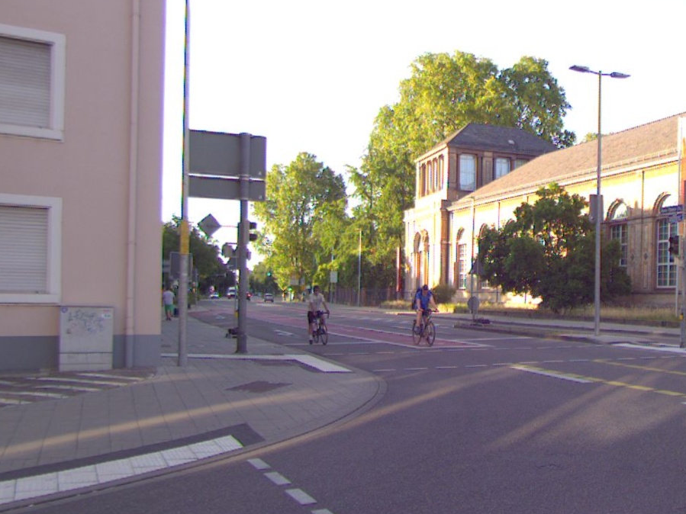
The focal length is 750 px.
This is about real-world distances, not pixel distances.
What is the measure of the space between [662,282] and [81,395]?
40.8 metres

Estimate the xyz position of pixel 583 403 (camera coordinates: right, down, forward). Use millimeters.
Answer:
(3267, 1910, 9784)

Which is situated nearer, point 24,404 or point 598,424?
point 598,424

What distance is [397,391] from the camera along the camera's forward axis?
37.8 feet

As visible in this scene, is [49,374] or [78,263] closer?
[49,374]

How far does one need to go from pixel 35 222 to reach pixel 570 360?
10.3 metres

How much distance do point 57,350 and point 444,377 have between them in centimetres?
645

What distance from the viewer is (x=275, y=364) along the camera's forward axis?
586 inches

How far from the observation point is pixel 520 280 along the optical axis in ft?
163

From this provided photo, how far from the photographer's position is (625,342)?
20.5m

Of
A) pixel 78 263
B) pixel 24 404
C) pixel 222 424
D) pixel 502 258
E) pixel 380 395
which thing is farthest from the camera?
pixel 502 258

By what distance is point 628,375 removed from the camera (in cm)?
1265

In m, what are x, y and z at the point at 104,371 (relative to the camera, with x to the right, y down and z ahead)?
(-3.70, 1.77, 12.82)

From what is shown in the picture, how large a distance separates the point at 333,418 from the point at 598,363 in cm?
746

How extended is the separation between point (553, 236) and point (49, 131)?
1585 inches

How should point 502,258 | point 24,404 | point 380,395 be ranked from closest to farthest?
point 24,404 < point 380,395 < point 502,258

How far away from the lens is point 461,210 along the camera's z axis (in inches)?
2836

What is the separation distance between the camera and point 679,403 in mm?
9452

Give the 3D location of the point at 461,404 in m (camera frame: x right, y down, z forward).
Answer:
(1.59, 1.91, 9.91)

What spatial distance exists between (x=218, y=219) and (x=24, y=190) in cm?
564

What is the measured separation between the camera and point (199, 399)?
10.5m

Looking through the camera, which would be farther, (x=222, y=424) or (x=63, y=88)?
(x=63, y=88)

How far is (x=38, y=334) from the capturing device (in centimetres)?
1365
